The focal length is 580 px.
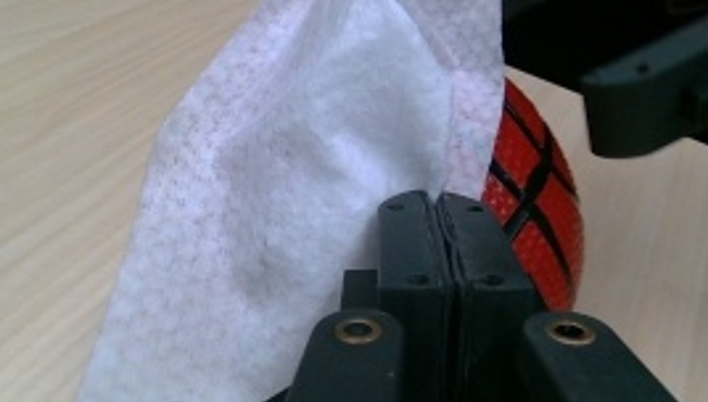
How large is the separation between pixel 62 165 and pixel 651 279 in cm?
27.9

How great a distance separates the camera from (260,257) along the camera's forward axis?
12.2 cm

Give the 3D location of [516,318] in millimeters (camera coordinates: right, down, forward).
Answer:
(22, 16, 76)

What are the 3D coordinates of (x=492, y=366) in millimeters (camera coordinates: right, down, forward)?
(19, 23, 77)

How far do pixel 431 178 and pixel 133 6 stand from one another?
1.116ft

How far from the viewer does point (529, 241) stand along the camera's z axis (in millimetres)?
128

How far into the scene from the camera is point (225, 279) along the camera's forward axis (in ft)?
0.425

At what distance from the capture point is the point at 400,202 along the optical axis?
10.8 centimetres

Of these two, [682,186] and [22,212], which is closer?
[22,212]

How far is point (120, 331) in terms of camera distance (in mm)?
136

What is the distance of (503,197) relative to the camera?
0.130 m

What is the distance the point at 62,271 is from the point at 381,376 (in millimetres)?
207

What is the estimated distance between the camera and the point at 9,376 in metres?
0.198

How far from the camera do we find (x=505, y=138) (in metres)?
0.136

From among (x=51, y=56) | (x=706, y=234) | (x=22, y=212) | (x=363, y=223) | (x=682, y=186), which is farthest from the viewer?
(x=51, y=56)

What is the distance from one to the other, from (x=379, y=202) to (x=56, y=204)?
19.7 centimetres

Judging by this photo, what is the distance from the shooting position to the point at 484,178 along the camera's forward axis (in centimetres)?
12.6

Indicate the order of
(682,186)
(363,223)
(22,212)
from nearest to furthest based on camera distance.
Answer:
(363,223) < (22,212) < (682,186)

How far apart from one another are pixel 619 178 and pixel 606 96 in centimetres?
21.2

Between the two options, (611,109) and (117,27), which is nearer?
(611,109)

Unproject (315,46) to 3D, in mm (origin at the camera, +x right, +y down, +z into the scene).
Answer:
(-8, -31, 118)

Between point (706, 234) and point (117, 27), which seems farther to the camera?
point (117, 27)

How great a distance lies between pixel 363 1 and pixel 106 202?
0.626 feet
